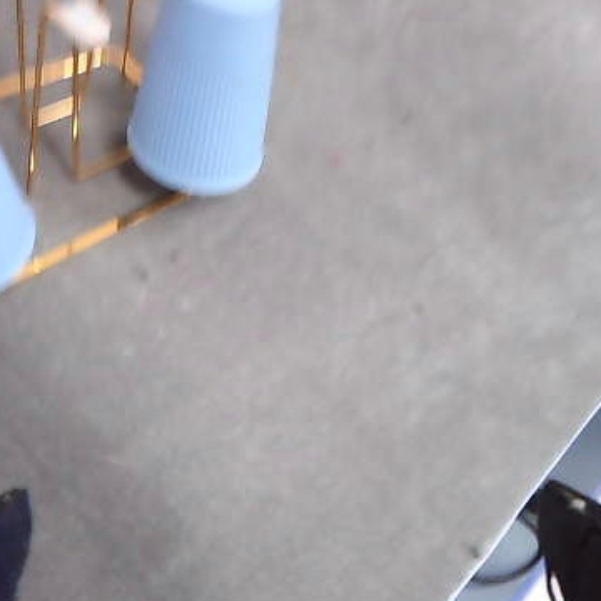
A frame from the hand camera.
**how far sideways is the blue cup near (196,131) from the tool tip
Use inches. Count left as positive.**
1.9

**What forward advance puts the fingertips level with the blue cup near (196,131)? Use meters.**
0.318

